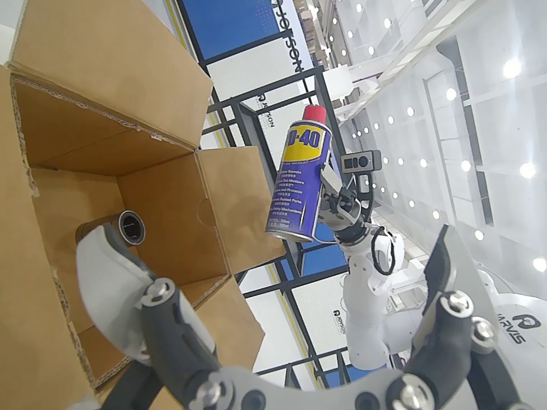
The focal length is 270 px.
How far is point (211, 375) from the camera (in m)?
0.064
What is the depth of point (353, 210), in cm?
42.2
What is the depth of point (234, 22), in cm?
270.7
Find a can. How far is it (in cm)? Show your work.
Position in the image: (299, 178)
Edge pixels: (280, 167), (321, 177)
Size in the image = √((321 − 280)² + (177 − 167)²) = 42 px
True size ≈ 5.6 cm
Distance from the camera = focal length × true size ÷ size in the image = 270 × 5.6 ÷ 42 = 36.0 cm
